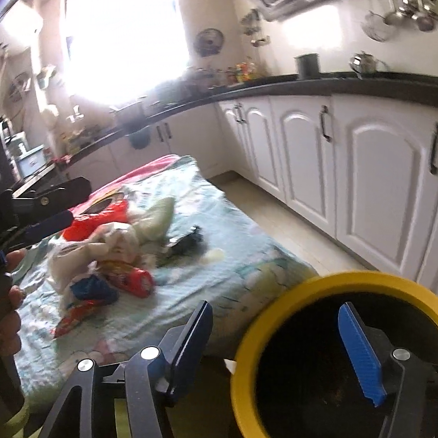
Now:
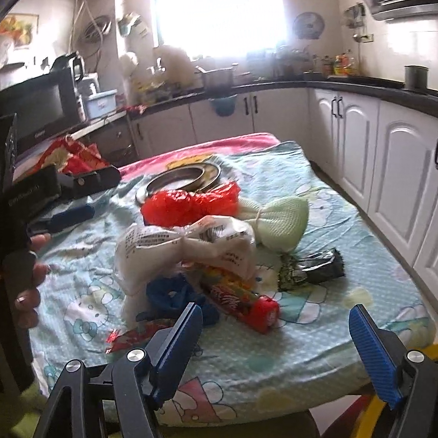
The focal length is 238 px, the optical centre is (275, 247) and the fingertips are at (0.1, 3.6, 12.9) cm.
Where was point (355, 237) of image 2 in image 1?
[219, 214]
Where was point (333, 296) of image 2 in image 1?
[194, 260]
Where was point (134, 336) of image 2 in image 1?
[66, 322]
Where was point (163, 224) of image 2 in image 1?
[75, 240]
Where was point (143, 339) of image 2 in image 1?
[71, 322]
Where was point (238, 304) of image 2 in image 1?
[123, 279]
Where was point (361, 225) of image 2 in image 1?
[225, 204]
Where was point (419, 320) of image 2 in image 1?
[270, 262]
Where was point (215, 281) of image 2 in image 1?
[110, 269]
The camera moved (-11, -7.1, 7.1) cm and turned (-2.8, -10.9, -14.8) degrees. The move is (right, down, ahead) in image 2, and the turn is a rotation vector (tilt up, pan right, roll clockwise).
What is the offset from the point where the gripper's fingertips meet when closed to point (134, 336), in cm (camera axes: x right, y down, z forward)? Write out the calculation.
In image 1: (66, 322)
Lens distortion: too large to triangulate
Estimated depth: about 19.8 cm
Right of the camera: about -14.3 cm
Down from the camera: about 9.0 cm
Offset = (right, down, depth) - fingertips = (-14.3, 9.0, 19.8) - (0.1, 3.6, 12.9) = (-14.4, 5.4, 6.9) cm
Between the fingers? no
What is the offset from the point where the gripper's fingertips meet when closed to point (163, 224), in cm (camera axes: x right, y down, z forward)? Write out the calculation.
In image 1: (75, 240)
Lens distortion: too large to triangulate
Estimated depth: about 25.4 cm
Right of the camera: about -13.1 cm
Down from the camera: about -2.6 cm
Offset = (right, down, depth) - fingertips = (-13.1, -2.6, 25.4) - (0.1, 3.6, 12.9) = (-13.2, -6.2, 12.5) cm
Between the fingers? no
